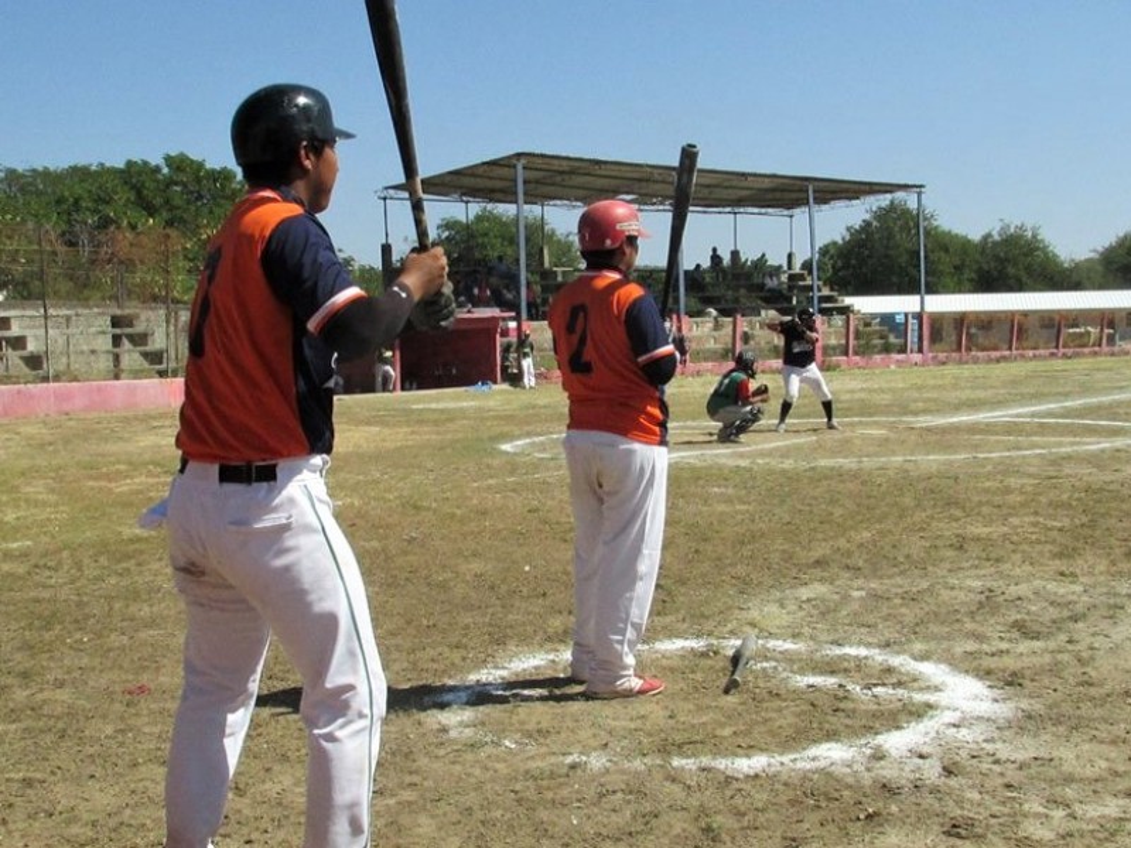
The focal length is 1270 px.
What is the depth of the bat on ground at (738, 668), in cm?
585.4
